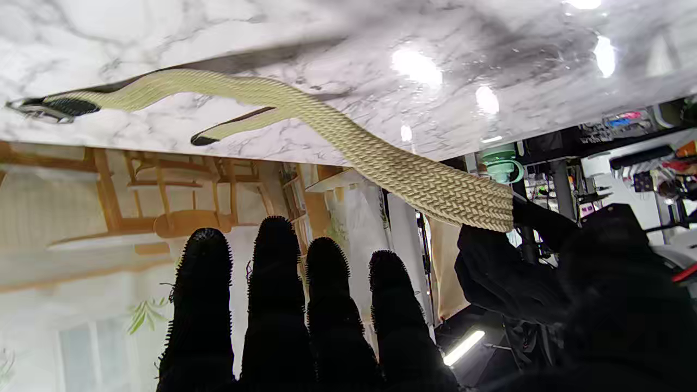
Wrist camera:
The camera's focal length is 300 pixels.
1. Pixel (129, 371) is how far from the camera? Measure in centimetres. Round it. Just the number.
47
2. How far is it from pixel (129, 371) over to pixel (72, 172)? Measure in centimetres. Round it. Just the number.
34
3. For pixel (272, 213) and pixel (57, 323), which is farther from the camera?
pixel (272, 213)
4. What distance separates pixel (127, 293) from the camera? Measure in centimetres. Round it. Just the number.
50
